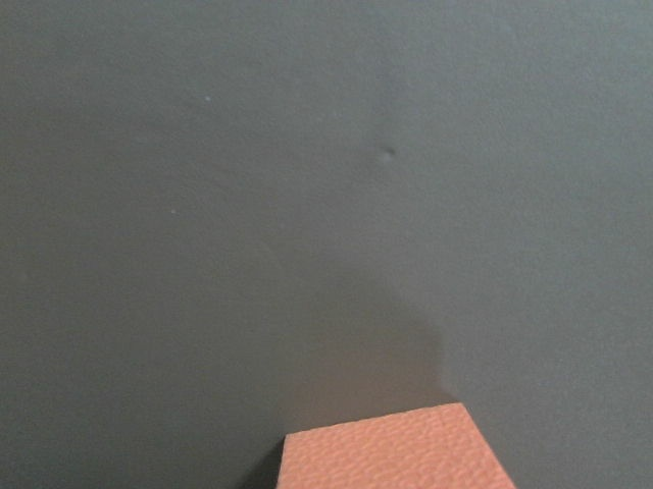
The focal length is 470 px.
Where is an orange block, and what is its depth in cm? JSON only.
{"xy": [430, 447], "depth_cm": 13.5}
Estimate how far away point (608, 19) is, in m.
0.15
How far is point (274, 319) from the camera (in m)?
0.16
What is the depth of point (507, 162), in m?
0.15
